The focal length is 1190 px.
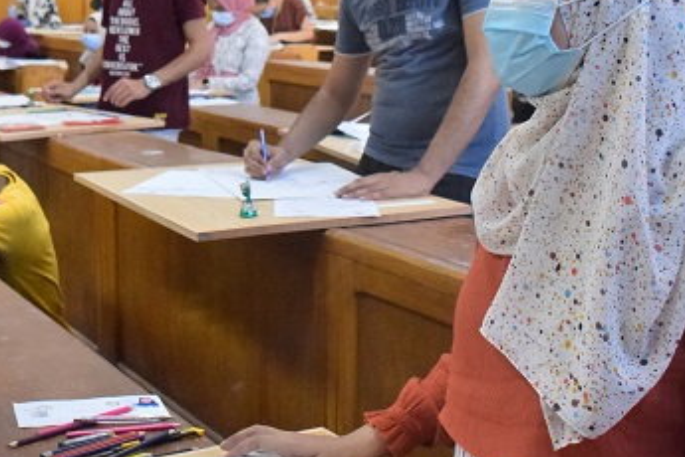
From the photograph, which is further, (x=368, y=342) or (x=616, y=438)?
(x=368, y=342)

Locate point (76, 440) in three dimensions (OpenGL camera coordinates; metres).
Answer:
(-0.37, -0.30, -1.67)

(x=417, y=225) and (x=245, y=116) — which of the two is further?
(x=245, y=116)

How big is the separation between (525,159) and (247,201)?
125 cm

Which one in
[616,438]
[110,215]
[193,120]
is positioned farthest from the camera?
[193,120]

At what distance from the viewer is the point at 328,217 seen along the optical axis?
253 cm

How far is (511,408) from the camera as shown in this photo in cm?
134

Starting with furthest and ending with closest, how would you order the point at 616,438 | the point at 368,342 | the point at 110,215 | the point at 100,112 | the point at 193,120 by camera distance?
the point at 193,120, the point at 100,112, the point at 110,215, the point at 368,342, the point at 616,438

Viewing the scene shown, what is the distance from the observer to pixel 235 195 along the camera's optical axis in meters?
2.70

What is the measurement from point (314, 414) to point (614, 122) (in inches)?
66.5

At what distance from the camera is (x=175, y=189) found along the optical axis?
2.73 metres

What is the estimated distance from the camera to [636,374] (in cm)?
122

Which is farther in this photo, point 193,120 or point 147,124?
point 193,120

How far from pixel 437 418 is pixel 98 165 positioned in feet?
8.09

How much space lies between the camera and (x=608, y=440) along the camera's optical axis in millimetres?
1265

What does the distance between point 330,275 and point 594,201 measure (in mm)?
1408

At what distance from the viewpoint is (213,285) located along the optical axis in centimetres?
322

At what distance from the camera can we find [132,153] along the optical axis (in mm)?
3644

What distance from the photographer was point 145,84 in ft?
14.1

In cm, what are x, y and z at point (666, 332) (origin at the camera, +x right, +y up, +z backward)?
(32, -10, -122)

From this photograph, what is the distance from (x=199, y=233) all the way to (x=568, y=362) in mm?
1206

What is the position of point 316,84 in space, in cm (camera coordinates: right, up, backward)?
(-17, 95, -779)

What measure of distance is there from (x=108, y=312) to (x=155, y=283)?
1.39 ft
